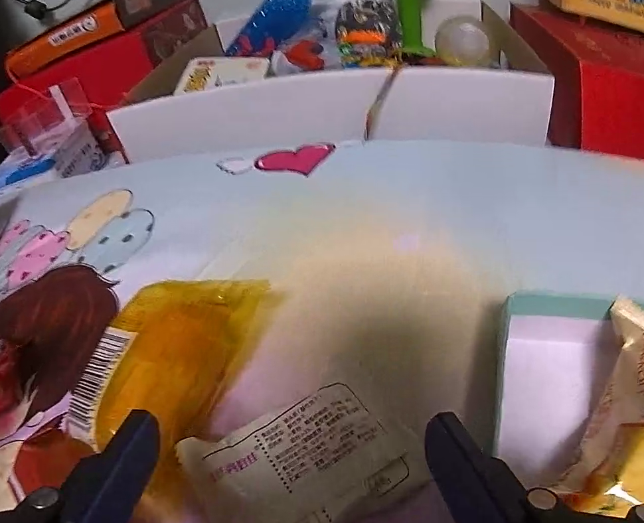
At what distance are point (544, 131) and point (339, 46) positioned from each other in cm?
28.8

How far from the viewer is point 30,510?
0.176 feet

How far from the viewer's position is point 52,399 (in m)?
0.18

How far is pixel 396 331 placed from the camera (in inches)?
7.10

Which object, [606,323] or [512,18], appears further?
[512,18]

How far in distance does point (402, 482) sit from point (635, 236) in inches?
7.96

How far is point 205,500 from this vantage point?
4.92 inches

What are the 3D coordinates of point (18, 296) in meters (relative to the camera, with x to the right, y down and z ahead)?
(-0.222, 0.020, 0.240)

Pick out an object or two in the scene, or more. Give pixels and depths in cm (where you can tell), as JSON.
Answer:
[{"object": "white snack packet", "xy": [309, 470], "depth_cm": 12.8}, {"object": "yellow packet", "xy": [176, 367], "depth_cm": 14.2}, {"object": "teal-rimmed tray", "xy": [504, 367]}, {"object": "tabletop", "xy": [415, 208], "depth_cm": 23.4}]

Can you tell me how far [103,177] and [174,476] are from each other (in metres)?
0.29

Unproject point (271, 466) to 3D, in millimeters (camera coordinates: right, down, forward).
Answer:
(-17, 72, 129)

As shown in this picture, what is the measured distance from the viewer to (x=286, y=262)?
218 mm

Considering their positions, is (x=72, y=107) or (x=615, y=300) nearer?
(x=615, y=300)

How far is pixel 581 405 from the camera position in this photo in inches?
5.50

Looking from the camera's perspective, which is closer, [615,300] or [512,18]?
[615,300]

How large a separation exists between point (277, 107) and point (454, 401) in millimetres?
265

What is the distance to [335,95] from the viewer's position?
1.010 feet

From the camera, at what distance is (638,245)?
19.3 cm
